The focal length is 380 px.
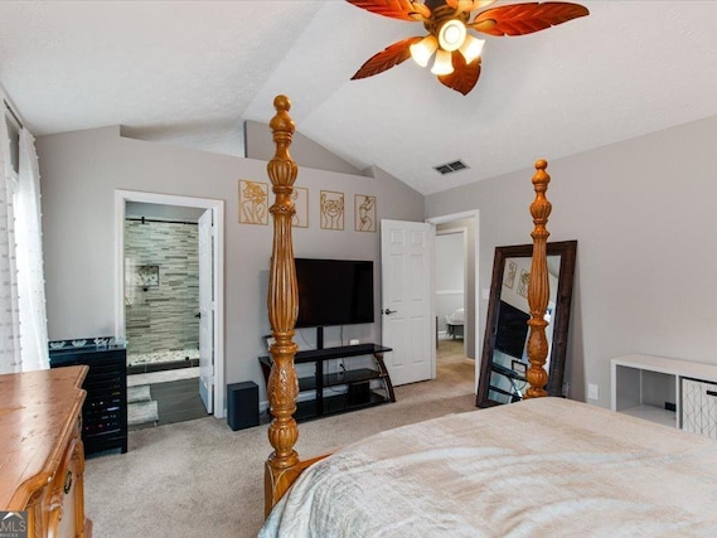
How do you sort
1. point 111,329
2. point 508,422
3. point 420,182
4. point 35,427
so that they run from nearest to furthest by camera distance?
point 35,427 < point 508,422 < point 111,329 < point 420,182

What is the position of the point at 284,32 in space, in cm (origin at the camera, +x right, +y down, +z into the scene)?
(-50, -160, 256)

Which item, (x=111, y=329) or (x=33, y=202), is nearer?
(x=33, y=202)

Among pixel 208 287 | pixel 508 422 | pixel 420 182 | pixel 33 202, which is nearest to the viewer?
pixel 508 422

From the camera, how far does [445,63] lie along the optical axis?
2.06 metres

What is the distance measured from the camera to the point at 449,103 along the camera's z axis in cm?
343

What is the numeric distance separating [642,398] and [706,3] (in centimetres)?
273

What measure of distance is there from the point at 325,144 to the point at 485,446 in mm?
3946

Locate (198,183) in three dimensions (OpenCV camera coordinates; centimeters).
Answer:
(-160, -86, 377)

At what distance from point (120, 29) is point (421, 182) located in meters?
3.60

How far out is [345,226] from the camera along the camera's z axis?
4.63 meters

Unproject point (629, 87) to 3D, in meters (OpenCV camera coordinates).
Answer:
(1.92, -1.29, 2.75)

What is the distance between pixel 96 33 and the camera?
199 cm

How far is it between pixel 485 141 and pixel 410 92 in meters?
0.95

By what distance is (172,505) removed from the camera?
90.6 inches

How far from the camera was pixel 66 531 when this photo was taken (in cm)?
128

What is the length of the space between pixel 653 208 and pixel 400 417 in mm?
2824

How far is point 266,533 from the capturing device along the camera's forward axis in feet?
4.33

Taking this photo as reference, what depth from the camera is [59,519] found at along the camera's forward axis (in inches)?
44.0

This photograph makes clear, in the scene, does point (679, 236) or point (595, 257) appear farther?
point (595, 257)

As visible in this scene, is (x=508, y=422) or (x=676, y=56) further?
(x=676, y=56)

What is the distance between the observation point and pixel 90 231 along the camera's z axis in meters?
3.31

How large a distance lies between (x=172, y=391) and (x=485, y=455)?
4331mm
